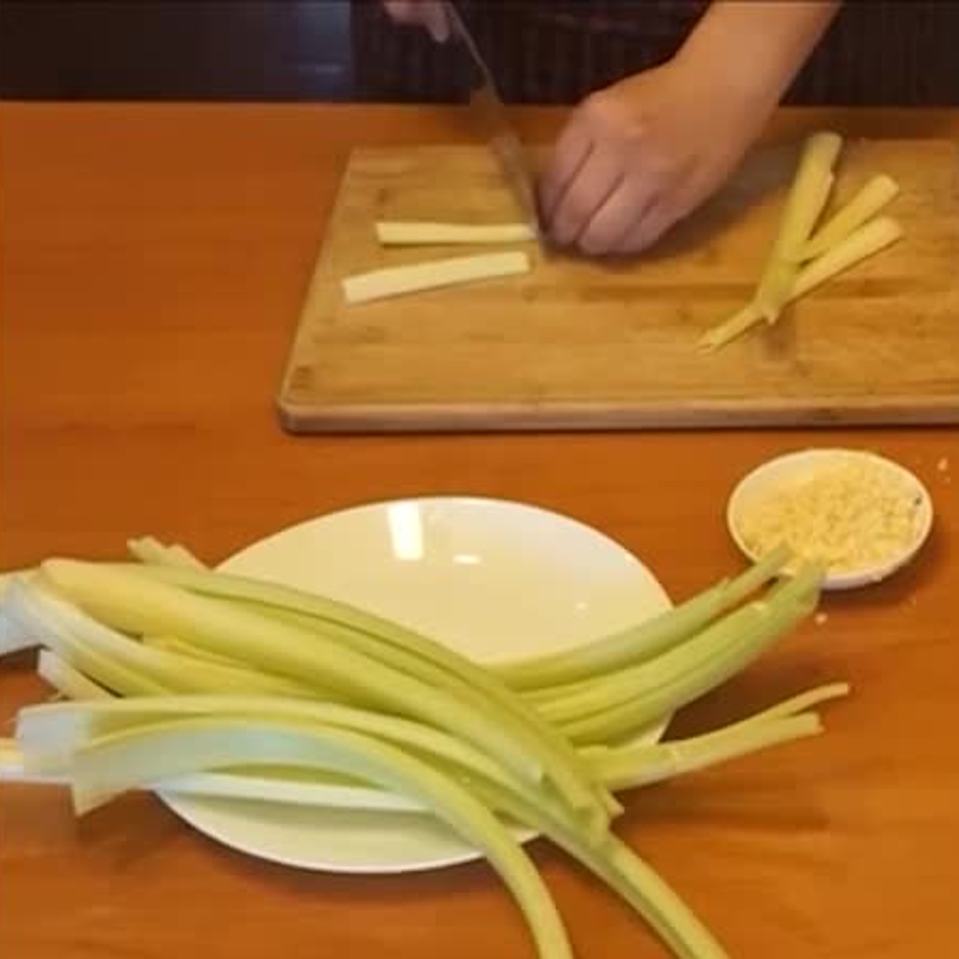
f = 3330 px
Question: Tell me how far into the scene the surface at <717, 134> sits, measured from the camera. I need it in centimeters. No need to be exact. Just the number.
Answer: 189

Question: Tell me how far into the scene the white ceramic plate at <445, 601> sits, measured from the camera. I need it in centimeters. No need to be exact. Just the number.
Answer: 163

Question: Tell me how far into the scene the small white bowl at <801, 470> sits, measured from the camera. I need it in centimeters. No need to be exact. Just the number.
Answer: 171

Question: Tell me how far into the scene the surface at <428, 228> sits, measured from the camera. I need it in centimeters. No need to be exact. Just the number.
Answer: 186

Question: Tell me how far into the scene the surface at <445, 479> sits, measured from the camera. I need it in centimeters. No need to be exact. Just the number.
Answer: 171

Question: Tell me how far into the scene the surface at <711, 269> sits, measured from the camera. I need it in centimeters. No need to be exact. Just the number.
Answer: 185

